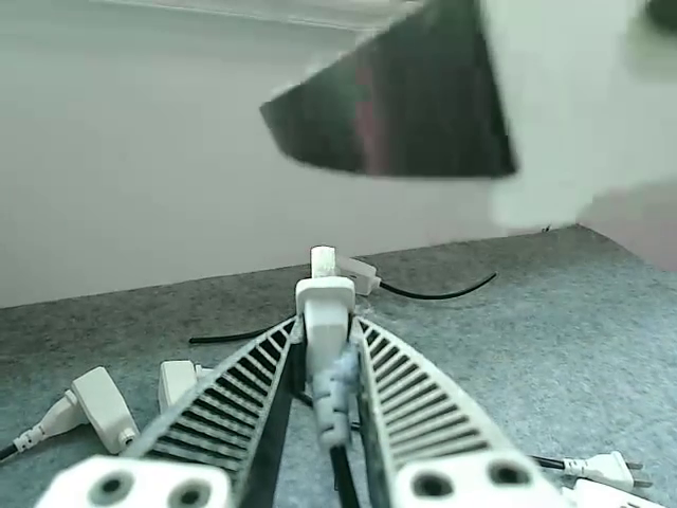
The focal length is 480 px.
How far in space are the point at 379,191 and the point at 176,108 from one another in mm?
225

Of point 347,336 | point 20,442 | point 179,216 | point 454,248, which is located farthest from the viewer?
point 454,248

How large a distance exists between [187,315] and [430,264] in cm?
27.5

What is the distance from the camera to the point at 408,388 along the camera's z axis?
98 mm

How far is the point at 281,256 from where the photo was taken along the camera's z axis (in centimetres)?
49.4

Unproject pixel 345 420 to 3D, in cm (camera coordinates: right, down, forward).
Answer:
(0.2, 4.1, 11.6)

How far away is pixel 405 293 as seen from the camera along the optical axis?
0.465 meters

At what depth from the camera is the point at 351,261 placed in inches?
18.44

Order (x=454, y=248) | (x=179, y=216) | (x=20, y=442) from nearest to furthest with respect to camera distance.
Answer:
(x=20, y=442) → (x=179, y=216) → (x=454, y=248)

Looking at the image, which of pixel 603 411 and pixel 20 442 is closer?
pixel 20 442

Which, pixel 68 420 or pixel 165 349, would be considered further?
pixel 165 349

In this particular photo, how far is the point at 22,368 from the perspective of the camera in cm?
33.2

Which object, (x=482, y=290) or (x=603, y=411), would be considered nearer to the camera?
(x=603, y=411)

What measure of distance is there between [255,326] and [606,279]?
41.8 centimetres

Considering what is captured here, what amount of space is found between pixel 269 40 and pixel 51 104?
170 mm

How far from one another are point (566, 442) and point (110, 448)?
0.294m

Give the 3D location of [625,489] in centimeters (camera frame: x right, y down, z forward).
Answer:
(18.0, 14.8, 30.0)

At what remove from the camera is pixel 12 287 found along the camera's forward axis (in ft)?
1.260

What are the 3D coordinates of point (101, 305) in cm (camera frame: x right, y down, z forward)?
(-20.1, 4.4, 40.6)

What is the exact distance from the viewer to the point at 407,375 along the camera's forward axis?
10.3 cm

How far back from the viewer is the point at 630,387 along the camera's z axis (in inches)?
15.45

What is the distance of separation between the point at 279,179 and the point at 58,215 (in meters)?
0.186

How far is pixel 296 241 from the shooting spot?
49.5 cm
